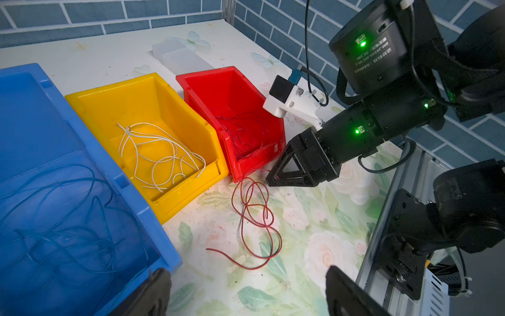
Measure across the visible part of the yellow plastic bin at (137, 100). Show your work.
Physical size ≈ 18.0 cm
Edges: (116, 83), (200, 193)
Apparent size = √((200 − 116)² + (193 − 83)²) = 138 px
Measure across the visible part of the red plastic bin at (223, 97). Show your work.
Physical size ≈ 17.9 cm
Edges: (209, 70), (266, 163)
Apparent size = √((266 − 209)² + (163 − 70)²) = 109 px
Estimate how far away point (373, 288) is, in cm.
6.6
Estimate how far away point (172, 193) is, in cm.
21.4
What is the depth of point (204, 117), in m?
0.255
